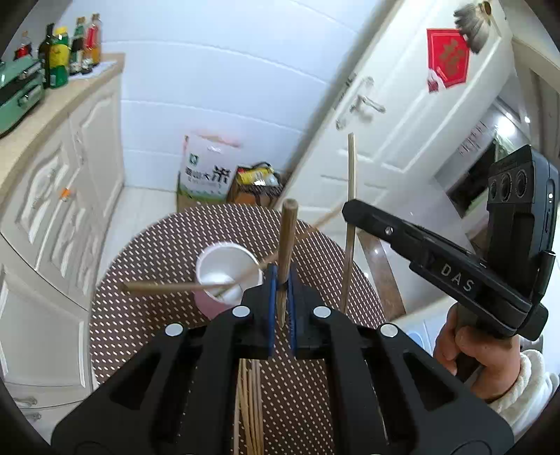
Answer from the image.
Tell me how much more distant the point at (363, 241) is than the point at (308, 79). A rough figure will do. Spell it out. eighty-two centimetres
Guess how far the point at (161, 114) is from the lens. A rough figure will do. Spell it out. eighty centimetres
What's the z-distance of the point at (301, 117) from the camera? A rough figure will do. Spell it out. ninety-six centimetres
